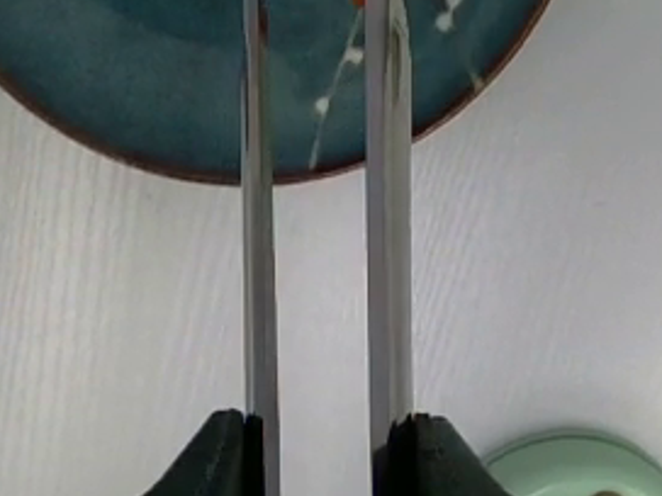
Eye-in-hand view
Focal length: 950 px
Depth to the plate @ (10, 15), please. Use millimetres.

300 millimetres

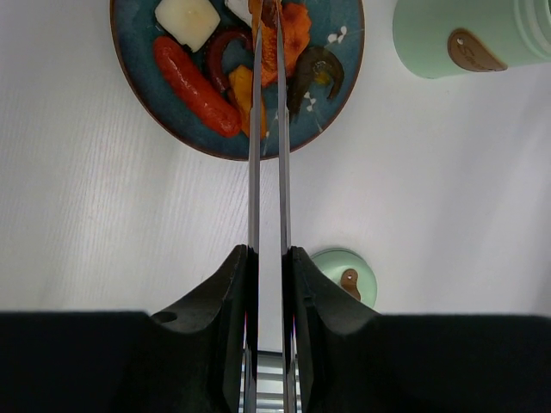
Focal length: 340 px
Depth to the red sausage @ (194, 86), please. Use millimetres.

274 millimetres

